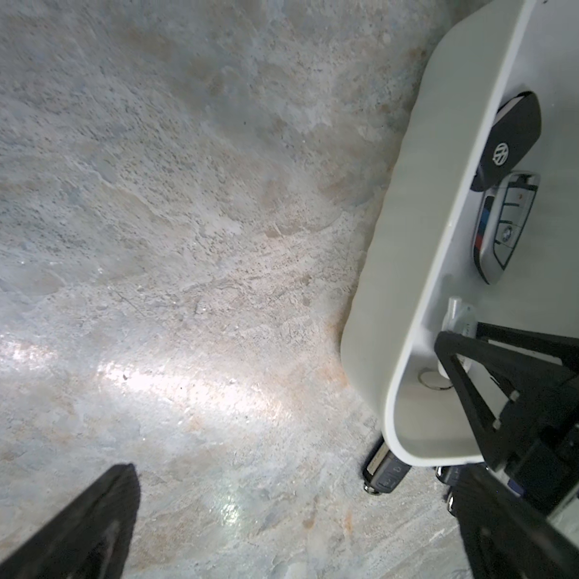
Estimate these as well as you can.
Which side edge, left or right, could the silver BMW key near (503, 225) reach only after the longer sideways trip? left
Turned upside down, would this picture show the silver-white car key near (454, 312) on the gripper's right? no
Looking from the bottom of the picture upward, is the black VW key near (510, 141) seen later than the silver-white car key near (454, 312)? yes
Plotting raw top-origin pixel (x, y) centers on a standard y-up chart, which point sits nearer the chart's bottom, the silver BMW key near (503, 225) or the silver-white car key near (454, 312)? the silver BMW key
